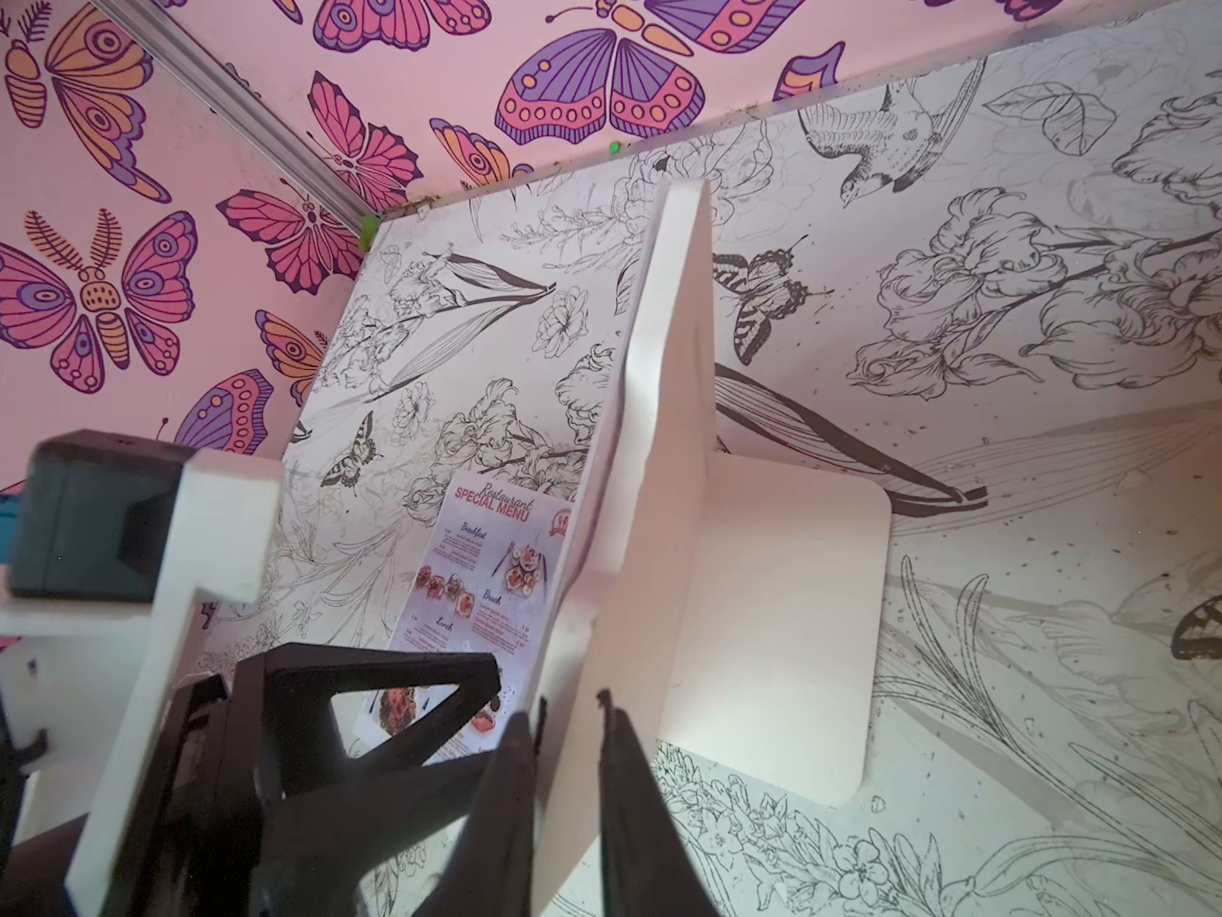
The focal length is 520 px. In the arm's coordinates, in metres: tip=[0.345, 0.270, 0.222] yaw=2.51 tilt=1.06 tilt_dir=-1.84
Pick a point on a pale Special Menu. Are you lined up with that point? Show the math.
Pale Special Menu: pixel (478, 606)
Spot straight below the gripper: (574, 743)
Gap right in the image ~ -0.205 m
Gap up in the image ~ 0.083 m
Image right, in the arm's axes = (cos(yaw), sin(yaw)) = (cos(2.51), sin(2.51)) = (-0.807, 0.590)
Image up, in the arm's axes = (-sin(yaw), cos(yaw)) = (-0.590, -0.807)
Move = gap right * image right + gap up * image up = -0.205 * (-0.807, 0.590) + 0.083 * (-0.590, -0.807) = (0.116, -0.188) m
Goal = tip + move = (0.345, 0.270) + (0.116, -0.188) = (0.461, 0.082) m
Distance to move = sqrt(0.116**2 + (-0.188)**2) = 0.221 m
Lined up (within 0.02 m)? 0.221 >= 0.02, so no
